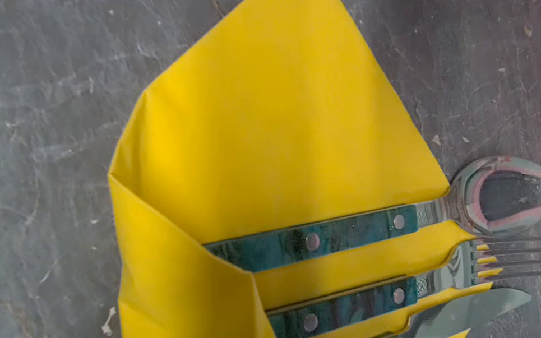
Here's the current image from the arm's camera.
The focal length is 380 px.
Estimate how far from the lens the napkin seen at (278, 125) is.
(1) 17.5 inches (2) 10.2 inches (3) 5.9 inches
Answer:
(3) 5.9 inches
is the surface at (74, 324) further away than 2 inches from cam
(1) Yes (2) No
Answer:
(1) Yes
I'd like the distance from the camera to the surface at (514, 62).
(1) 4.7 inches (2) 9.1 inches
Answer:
(2) 9.1 inches
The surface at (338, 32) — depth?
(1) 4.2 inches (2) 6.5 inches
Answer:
(2) 6.5 inches
